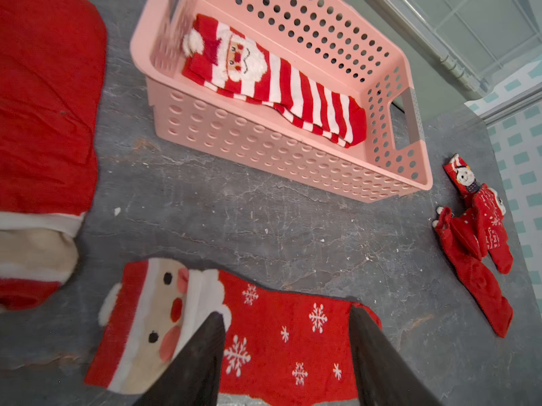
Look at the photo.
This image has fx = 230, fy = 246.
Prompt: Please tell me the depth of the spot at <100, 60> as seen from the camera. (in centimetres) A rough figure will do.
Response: 20 cm

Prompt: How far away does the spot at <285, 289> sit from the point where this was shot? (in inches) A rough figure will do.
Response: 9 in

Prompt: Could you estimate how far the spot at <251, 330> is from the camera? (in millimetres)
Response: 193 mm

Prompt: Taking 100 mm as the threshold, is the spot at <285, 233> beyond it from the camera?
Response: yes

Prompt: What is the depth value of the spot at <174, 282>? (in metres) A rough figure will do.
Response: 0.17 m

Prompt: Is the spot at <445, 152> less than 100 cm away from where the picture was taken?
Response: yes

